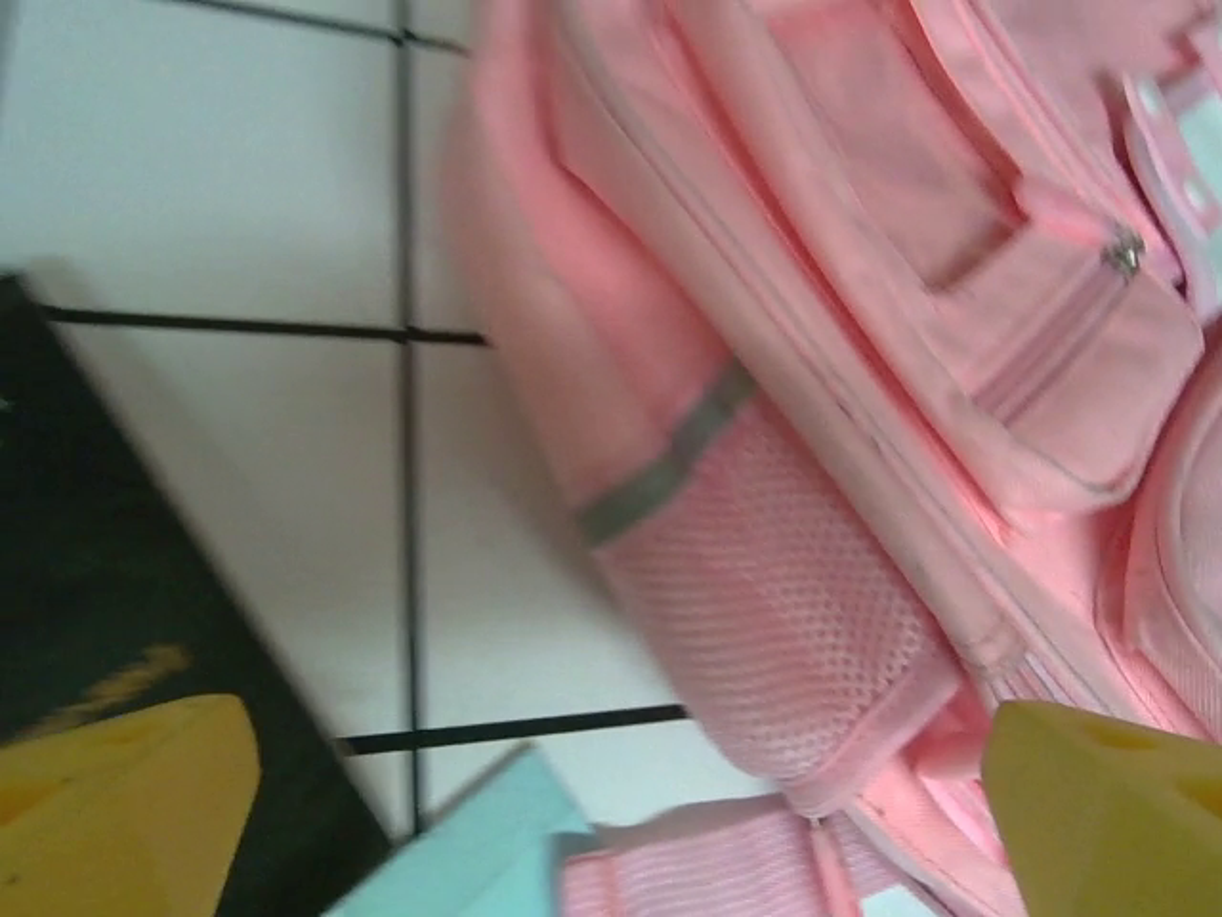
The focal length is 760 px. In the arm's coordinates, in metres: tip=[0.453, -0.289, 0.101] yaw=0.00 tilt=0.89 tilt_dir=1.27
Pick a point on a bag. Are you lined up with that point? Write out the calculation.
Bag: at (821, 266)
Spot straight below the gripper: (482, 746)
Offset right in the picture ≈ 0.051 m
Offset up in the picture ≈ 0.093 m
Picture right, in the arm's axes = (cos(yaw), sin(yaw)) = (cos(0.00), sin(0.00)) = (1.000, 0.000)
Picture up, in the arm's axes = (-sin(yaw), cos(yaw)) = (0.000, 1.000)
Move = offset right · picture right + offset up · picture up = 0.051 · (1.000, 0.000) + 0.093 · (0.000, 1.000) = (0.051, 0.093) m
Target = tip + move = (0.453, -0.289) + (0.051, 0.093) = (0.504, -0.196) m
Length of the move = √(0.051² + 0.093²) = 0.106 m
Lined up (within 0.02 m)? 0.106 ≥ 0.02, so no
